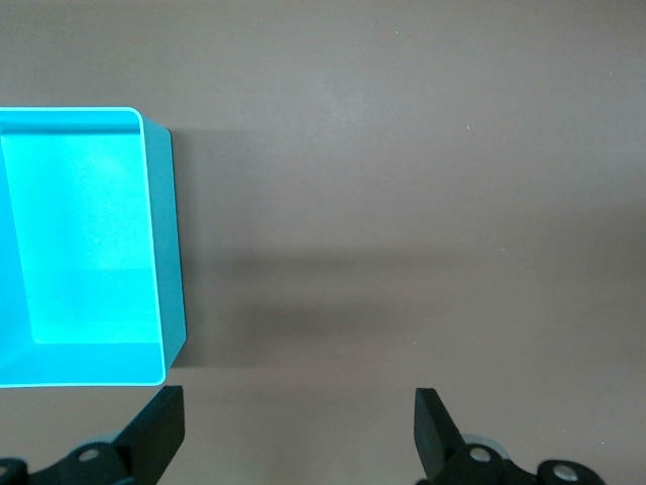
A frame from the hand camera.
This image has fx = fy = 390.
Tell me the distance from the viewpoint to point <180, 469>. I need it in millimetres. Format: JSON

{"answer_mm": 610}

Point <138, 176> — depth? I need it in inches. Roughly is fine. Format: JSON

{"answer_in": 21}

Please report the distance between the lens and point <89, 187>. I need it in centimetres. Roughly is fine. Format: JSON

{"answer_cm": 53}

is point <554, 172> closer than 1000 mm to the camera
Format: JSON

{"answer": true}

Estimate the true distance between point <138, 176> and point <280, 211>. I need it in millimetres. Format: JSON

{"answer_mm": 197}

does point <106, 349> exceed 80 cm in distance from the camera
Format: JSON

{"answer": false}

